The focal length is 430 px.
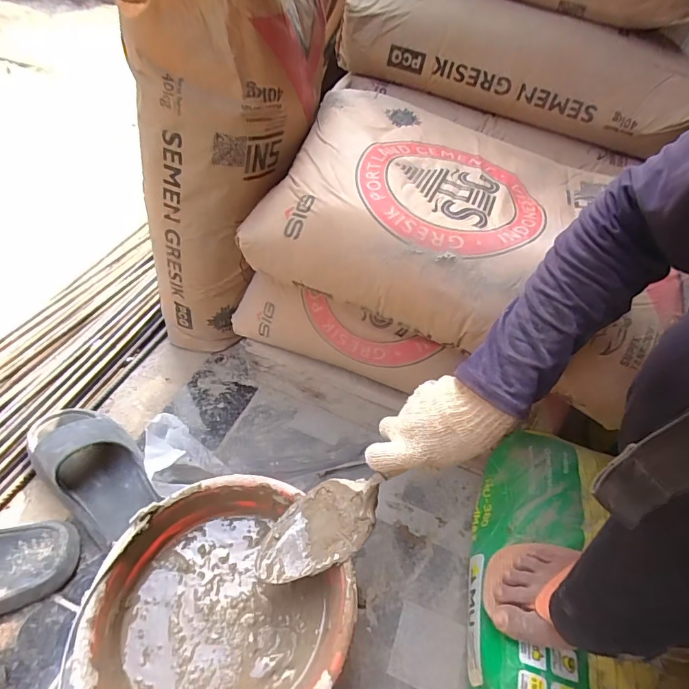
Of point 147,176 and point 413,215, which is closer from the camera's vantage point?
point 413,215

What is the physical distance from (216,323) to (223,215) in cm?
21.7

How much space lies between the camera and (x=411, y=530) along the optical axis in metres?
0.626

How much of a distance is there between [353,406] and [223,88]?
47.7cm

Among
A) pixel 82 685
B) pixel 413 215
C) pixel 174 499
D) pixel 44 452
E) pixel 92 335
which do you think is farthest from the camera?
pixel 92 335

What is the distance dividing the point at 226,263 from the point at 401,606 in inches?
21.78

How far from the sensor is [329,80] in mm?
771

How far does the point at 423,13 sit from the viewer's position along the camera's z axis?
69.8 cm

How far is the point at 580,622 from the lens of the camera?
14.56 inches

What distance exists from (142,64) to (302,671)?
2.189ft

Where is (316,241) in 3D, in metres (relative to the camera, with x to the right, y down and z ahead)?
(-0.034, -0.124, 0.516)

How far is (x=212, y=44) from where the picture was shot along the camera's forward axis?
47.2cm

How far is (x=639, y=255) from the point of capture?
1.207 feet

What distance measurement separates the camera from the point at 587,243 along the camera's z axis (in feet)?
1.220

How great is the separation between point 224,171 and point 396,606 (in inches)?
24.14

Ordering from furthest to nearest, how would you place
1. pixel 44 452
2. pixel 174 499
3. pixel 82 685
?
pixel 44 452 → pixel 174 499 → pixel 82 685

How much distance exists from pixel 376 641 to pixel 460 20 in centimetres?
92.1

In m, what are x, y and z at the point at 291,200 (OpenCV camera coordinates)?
(-0.067, -0.182, 0.539)

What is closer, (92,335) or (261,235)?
(261,235)

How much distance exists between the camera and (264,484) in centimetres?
48.2

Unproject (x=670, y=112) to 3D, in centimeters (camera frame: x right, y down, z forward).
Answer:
(51.5, -36.7, 67.5)

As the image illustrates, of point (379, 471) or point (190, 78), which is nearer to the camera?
point (379, 471)

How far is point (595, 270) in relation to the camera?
37.1 cm
